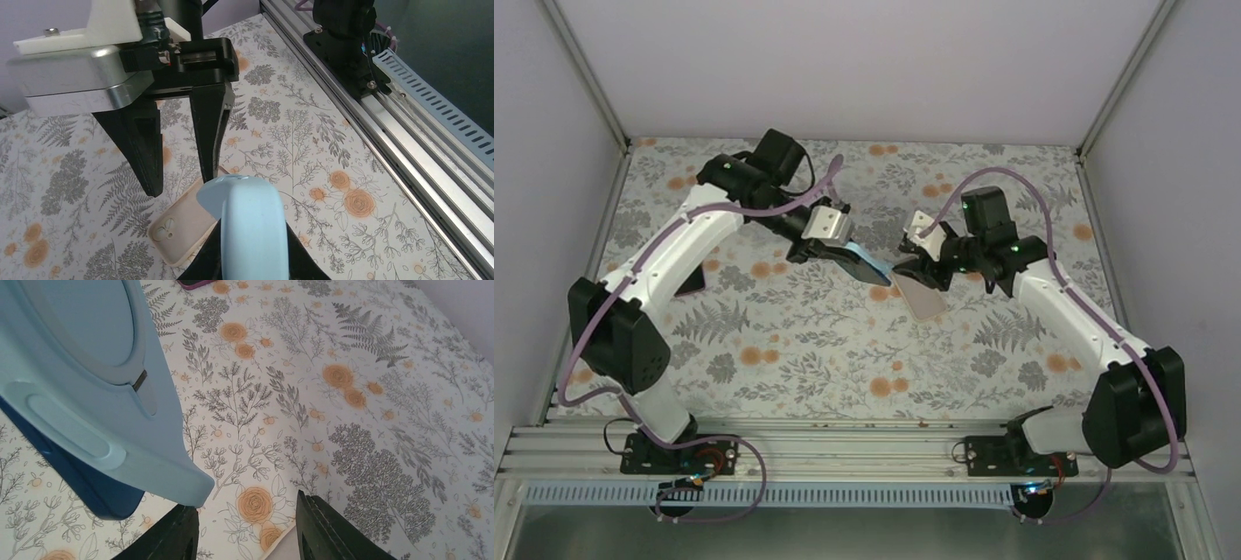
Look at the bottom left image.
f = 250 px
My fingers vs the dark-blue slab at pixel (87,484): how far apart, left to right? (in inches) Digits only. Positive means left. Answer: +2.0
